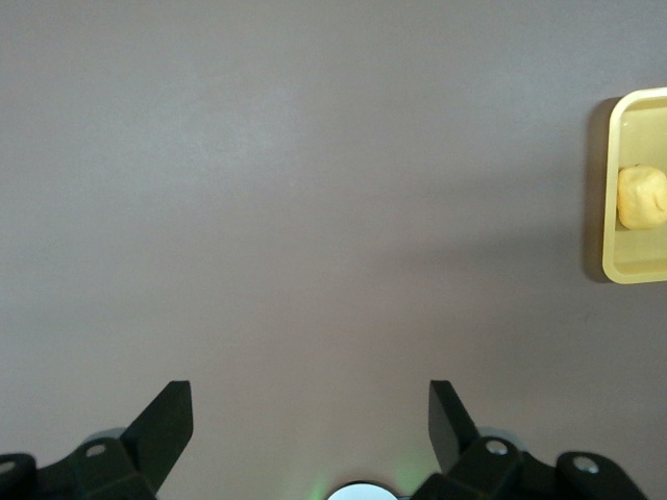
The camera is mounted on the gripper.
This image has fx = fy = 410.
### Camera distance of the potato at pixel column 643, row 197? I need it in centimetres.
52.3 centimetres

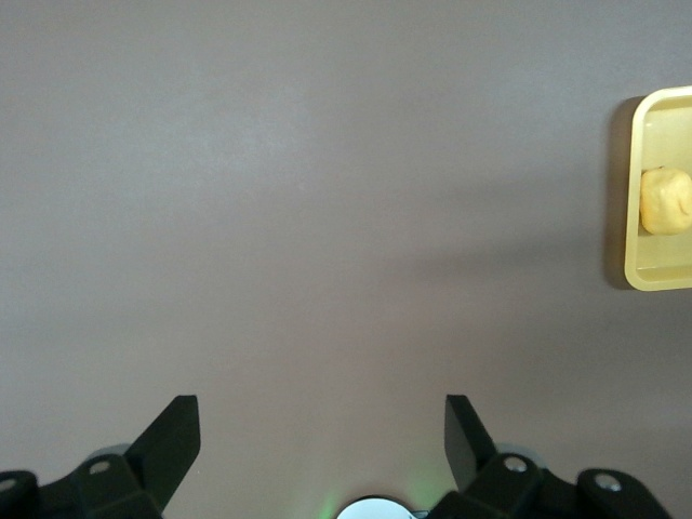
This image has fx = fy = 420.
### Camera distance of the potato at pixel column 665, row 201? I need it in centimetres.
52.2 centimetres

